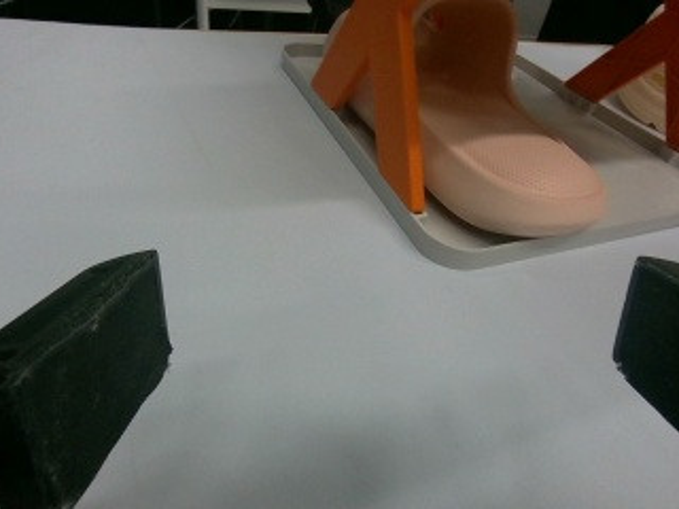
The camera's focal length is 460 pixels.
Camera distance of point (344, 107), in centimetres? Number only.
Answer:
30.2
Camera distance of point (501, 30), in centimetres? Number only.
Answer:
27.7
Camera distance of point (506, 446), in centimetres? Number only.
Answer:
14.9
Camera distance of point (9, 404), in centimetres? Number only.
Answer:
5.3
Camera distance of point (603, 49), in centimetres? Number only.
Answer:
55.3
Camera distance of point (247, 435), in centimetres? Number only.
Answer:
14.0
